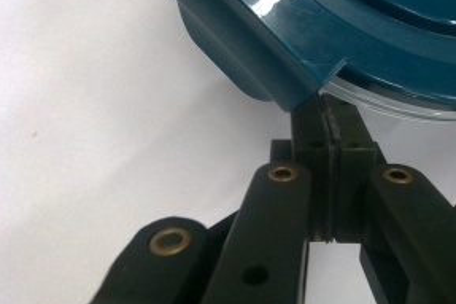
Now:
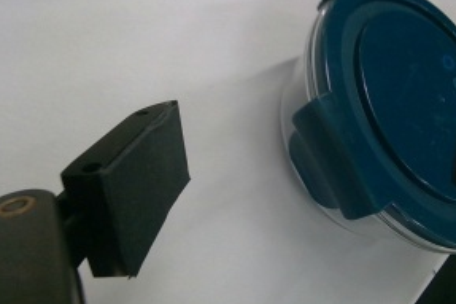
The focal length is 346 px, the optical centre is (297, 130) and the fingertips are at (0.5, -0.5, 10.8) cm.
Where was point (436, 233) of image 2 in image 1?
[449, 94]
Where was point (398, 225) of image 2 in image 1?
[373, 97]
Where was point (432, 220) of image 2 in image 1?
[439, 74]
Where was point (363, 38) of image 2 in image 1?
out of view
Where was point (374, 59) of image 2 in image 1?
out of view
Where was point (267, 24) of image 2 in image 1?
out of view
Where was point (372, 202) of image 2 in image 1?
[307, 73]
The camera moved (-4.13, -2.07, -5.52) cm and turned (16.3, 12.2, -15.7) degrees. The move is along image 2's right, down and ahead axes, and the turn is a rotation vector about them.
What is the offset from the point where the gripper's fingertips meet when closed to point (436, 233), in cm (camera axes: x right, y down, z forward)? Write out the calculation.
In image 1: (449, 94)
Lens distortion: small
Corrected for the turn = (449, 94) rotated by (-16.3, -12.2, 15.7) degrees = (361, 223)
Shift in x = 361 - 436 = -75 px
Pixels from centre = 361 - 297 = 64 px
Depth = (focal length · move right - pixels from centre · move ahead) / shift = (346 · (-4.13) - 64 · (-5.52)) / (-75) = (-1428.98 - (-353.28)) / (-75) = -1075.7 / (-75) = 14.3 cm
Right of the camera = (x - centre x) · depth / focal length = (436 - 297) · 14.3 / 346 = 5.7 cm
Down from the camera = (y - centre y) · depth / focal length = (233 - 130) · 14.3 / 346 = 4.3 cm
Offset = (right, down, depth) - fingertips = (5.7, 4.3, 14.3) - (0.5, -0.5, 10.8) = (5.2, 4.8, 3.5) cm
Would closing now pinch that exact spot? no
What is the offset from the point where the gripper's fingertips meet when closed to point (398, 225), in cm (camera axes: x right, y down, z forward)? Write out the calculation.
In image 1: (373, 97)
Lens distortion: small
Corrected for the turn = (373, 97) rotated by (-16.3, -12.2, 15.7) degrees = (292, 207)
Shift in x = 292 - 398 = -106 px
Pixels from centre = 292 - 297 = -5 px
Depth = (focal length · move right - pixels from centre · move ahead) / shift = (346 · (-4.13) - (-5) · (-5.52)) / (-106) = (-1428.98 - 27.6) / (-106) = -1456.58 / (-106) = 13.7 cm
Right of the camera = (x - centre x) · depth / focal length = (398 - 297) · 13.7 / 346 = 4.0 cm
Down from the camera = (y - centre y) · depth / focal length = (225 - 130) · 13.7 / 346 = 3.8 cm
Offset = (right, down, depth) - fingertips = (4.0, 3.8, 13.7) - (0.5, -0.5, 10.8) = (3.5, 4.3, 2.9) cm
Would closing now pinch that exact spot? no
